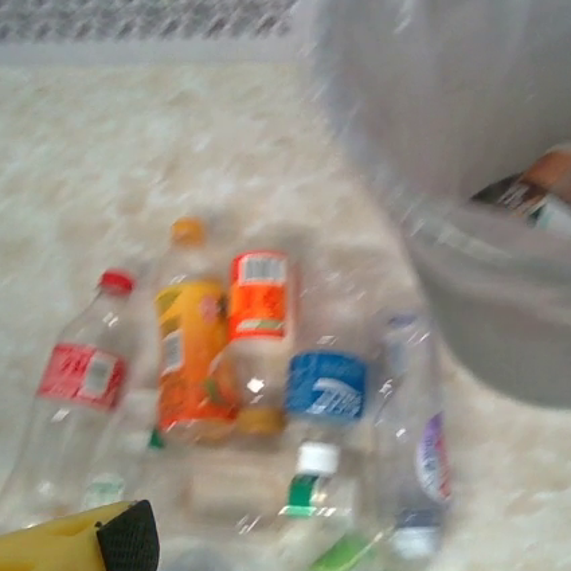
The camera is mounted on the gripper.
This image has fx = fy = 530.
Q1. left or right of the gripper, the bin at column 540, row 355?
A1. right

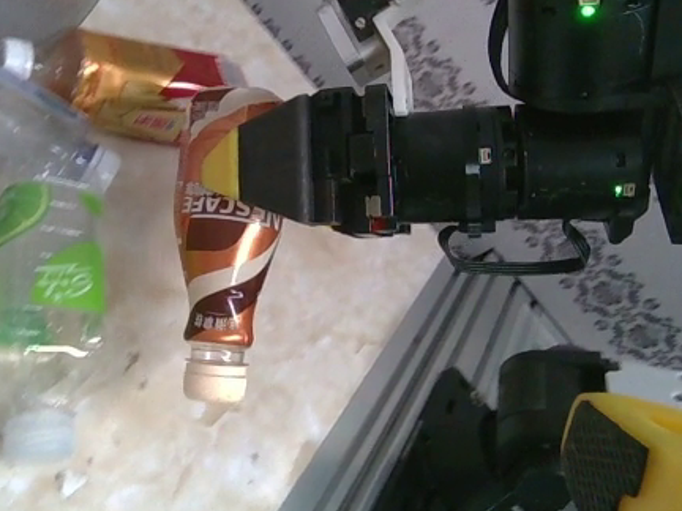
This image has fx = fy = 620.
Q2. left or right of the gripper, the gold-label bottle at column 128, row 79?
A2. left

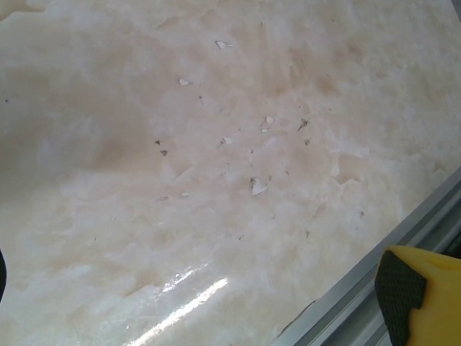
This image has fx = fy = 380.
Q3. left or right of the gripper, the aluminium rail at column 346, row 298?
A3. right

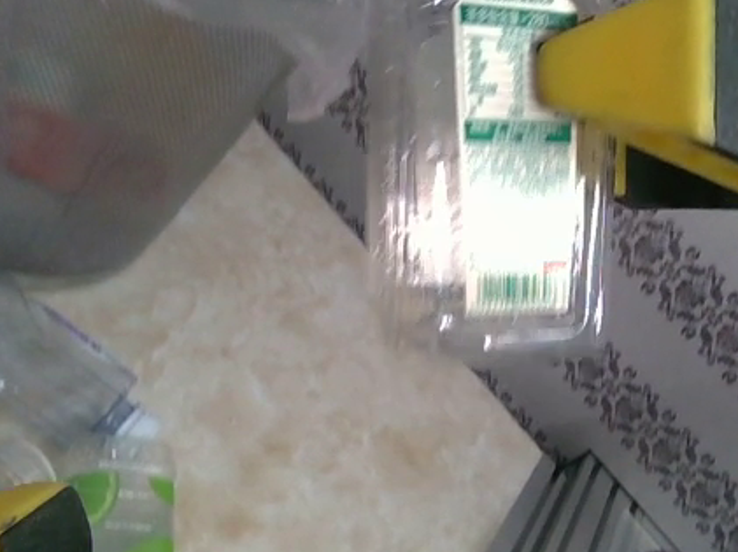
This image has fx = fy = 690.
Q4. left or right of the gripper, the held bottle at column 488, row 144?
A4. right

